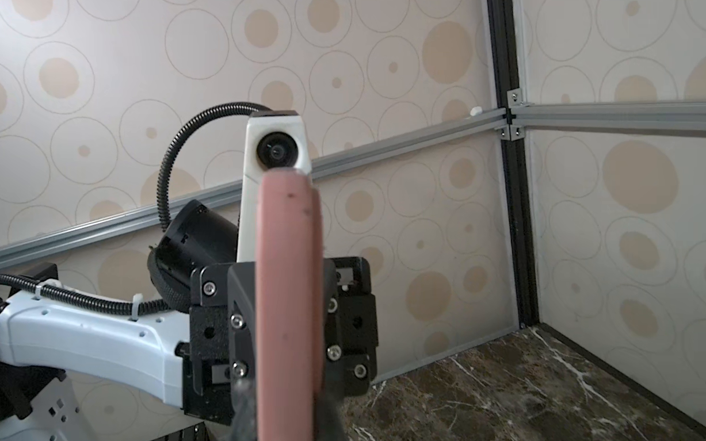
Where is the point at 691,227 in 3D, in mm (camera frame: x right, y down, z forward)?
(447, 6, 608)

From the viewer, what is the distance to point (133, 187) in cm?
60.6

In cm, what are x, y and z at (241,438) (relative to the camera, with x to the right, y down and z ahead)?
(-2.3, 4.1, 7.7)

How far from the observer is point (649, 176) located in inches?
24.89

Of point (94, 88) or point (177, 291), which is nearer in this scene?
point (177, 291)

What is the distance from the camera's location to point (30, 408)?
0.32 metres

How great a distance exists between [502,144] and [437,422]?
0.51 m

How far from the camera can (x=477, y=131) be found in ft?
2.59

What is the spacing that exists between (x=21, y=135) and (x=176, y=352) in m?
0.51

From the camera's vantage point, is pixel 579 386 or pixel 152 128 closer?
pixel 152 128

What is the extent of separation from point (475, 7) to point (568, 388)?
2.130 feet

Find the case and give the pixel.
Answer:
(287, 302)

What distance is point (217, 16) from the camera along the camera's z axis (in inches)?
23.42

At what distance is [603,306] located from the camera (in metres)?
0.78

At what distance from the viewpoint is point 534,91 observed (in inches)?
30.28

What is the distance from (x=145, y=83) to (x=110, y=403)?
562 millimetres

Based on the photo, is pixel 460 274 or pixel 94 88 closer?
pixel 94 88

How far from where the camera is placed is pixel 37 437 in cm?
32.1
